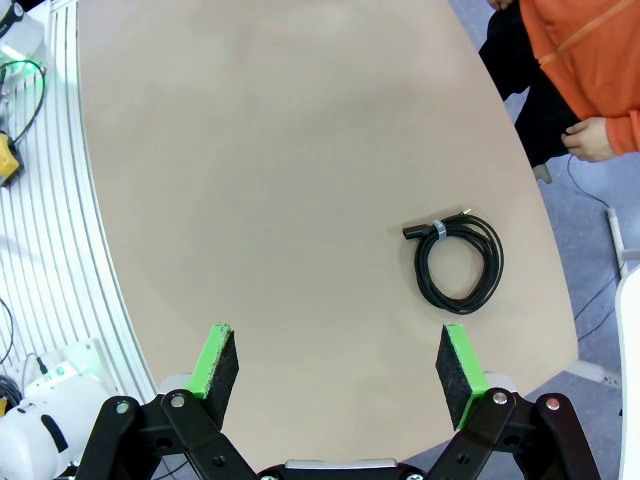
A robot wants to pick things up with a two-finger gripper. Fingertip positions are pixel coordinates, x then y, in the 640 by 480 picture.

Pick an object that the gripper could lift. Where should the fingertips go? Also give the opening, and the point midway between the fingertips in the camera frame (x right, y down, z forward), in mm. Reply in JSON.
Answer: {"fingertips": [[455, 205], [458, 247]], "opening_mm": 55, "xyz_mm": [178, -28, 458]}

